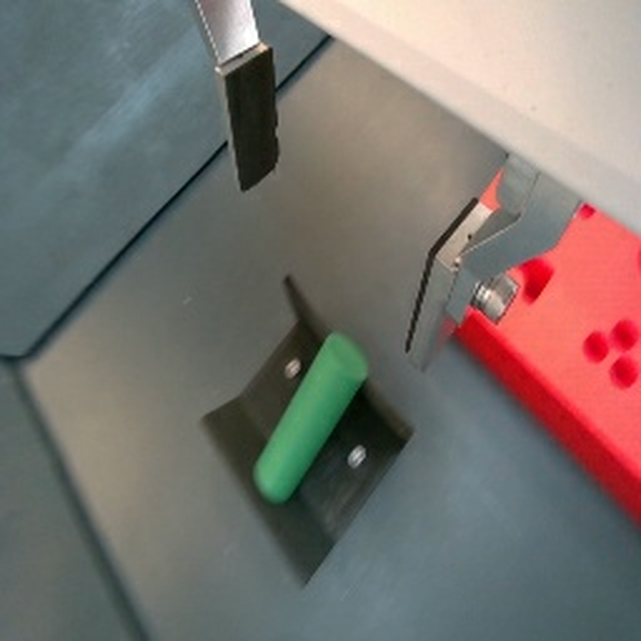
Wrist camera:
Guess how far the surface at [461, 169] is from the lens.
Answer:
roughly 14.6 in
distance from camera to the surface at [404, 126]?
Answer:
roughly 15.4 in
Give me the depth of the surface at [133, 514].
Answer:
roughly 12.8 in
